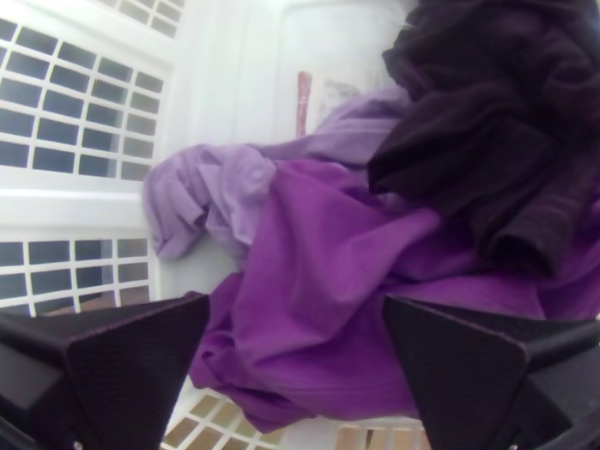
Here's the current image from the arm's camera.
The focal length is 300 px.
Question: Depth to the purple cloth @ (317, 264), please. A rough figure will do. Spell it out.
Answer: twelve centimetres

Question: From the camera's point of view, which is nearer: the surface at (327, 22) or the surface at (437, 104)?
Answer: the surface at (437, 104)

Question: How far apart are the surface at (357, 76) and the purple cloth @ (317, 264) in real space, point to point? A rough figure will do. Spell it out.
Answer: eighteen centimetres

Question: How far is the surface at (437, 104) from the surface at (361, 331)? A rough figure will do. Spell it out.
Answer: eleven centimetres

